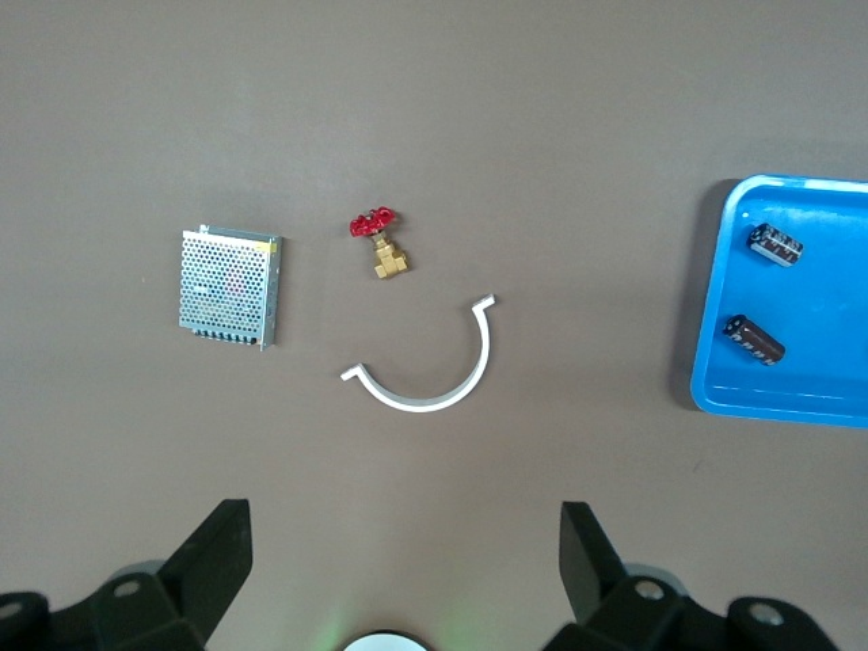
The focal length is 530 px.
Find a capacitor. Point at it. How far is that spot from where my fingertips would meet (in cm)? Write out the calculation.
Where the fingertips would meet: at (405, 530), depth ~ 16.4 cm
Capacitor: at (739, 328), depth ~ 57.5 cm
Forward = object depth - fingertip depth = 57.5 - 16.4 = 41.1 cm
Right of the fingertips ~ 34.2 cm
Down from the fingertips ~ -6.5 cm
Straight-line distance = sqrt(forward**2 + right**2 + down**2) = sqrt(41.1**2 + 34.2**2 + (-6.5)**2) = 53.9 cm
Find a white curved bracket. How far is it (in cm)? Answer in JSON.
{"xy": [421, 406], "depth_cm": 62.3}
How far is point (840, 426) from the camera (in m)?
0.587
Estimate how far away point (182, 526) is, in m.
0.696
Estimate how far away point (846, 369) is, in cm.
60.3
